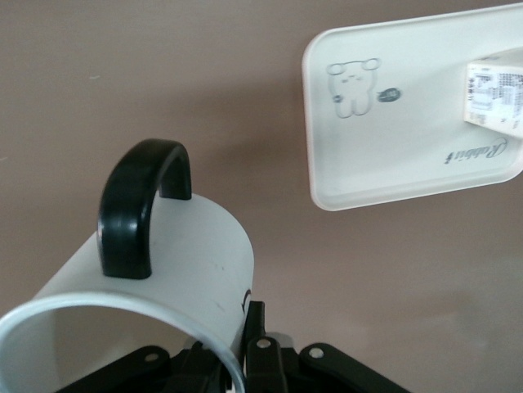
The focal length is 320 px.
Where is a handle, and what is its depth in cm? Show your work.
Pixel: (157, 163)
Edge pixels: (104, 273), (173, 142)
Apparent size = √((173 − 104)² + (273 − 142)²) = 148 px
True size ≈ 5.1 cm
Distance = focal length × true size ÷ apparent size = 320 × 5.1 ÷ 148 = 11.0 cm
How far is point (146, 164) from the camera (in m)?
0.103
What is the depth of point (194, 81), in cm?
34.4
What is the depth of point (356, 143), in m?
0.397
